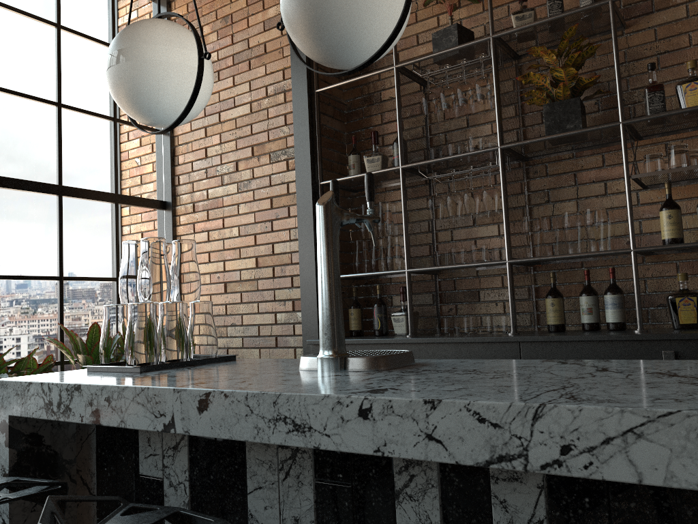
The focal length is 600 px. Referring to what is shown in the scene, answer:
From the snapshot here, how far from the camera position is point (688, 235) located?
2840mm

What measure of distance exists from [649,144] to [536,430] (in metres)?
2.54

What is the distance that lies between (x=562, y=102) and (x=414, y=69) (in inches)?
44.3

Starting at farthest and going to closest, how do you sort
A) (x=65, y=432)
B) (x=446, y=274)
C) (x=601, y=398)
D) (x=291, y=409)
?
1. (x=446, y=274)
2. (x=65, y=432)
3. (x=291, y=409)
4. (x=601, y=398)

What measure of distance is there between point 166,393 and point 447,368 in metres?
0.66

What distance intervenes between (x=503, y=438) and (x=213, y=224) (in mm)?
3411

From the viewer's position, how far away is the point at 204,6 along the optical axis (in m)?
4.22

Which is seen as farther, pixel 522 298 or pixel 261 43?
pixel 261 43

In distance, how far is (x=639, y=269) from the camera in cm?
296

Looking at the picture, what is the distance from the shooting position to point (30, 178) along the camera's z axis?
11.7 ft

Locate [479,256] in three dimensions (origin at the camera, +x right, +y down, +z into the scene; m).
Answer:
(0.66, -0.03, 3.07)

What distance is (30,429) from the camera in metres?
1.79

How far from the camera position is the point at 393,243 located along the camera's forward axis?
345 centimetres

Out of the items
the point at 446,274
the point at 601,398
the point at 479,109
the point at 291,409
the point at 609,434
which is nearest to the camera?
the point at 609,434

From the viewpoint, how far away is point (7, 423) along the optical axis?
5.73ft

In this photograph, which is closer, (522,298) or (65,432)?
(65,432)

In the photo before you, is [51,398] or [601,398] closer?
[601,398]

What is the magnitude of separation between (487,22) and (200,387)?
2921mm

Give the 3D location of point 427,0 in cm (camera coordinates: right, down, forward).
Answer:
(46, -153, 354)

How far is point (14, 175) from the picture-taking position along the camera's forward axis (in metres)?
3.48

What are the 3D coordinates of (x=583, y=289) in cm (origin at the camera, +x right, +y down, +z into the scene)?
(113, 13, 292)

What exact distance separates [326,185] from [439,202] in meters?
0.78

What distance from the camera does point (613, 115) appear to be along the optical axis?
3054mm
